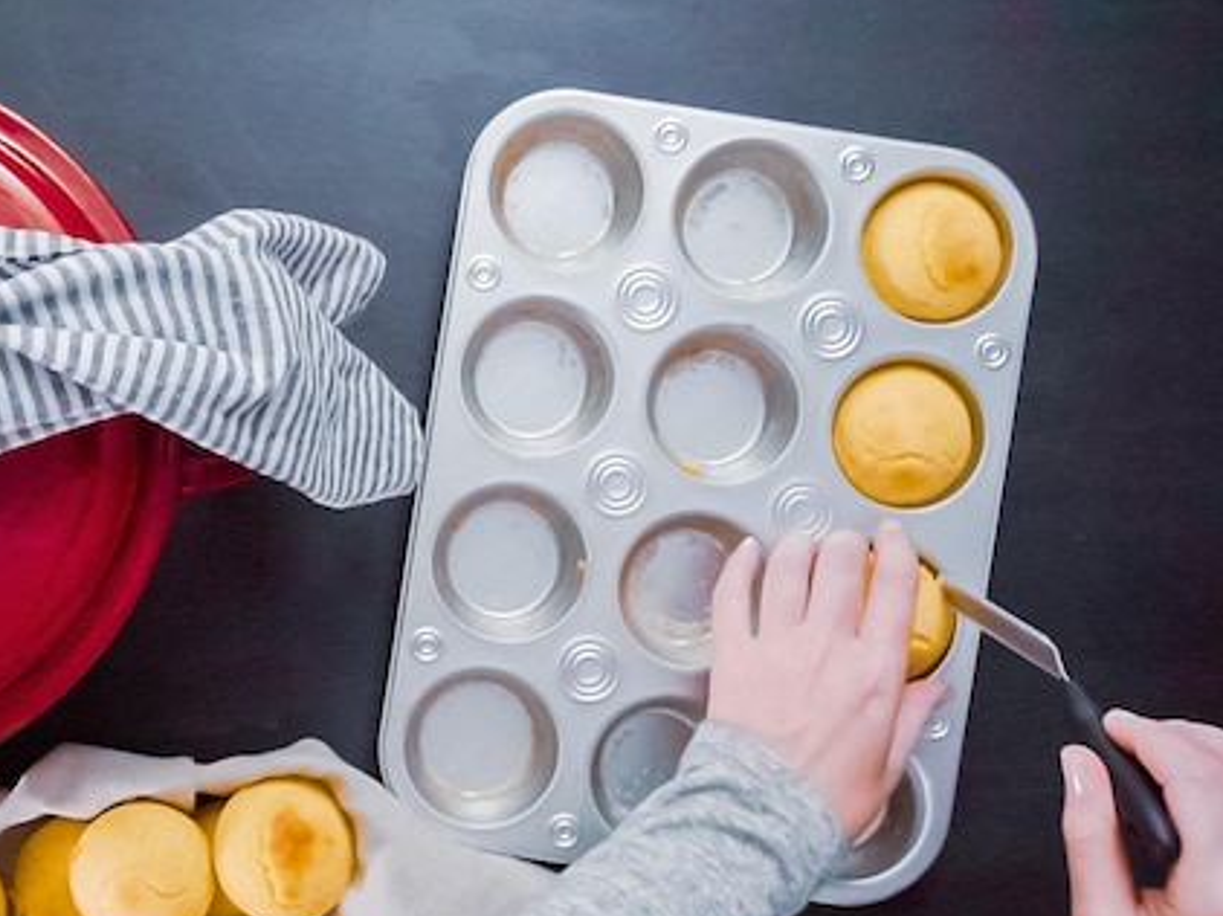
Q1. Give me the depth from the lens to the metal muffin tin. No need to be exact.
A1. It's roughly 106 centimetres from the lens.

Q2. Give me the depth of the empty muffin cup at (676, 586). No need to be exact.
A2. It's roughly 110 centimetres from the lens.

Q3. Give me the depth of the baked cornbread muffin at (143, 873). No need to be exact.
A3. It's roughly 98 centimetres from the lens.

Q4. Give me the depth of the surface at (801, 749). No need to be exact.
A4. It's roughly 102 centimetres from the lens.

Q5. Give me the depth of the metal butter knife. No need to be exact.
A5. It's roughly 100 centimetres from the lens.

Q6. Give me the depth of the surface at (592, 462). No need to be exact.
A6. It's roughly 106 centimetres from the lens.

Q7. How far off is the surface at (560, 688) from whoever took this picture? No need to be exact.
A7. The surface at (560, 688) sits about 106 centimetres away.

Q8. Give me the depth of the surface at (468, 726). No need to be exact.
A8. Roughly 110 centimetres from the viewpoint.

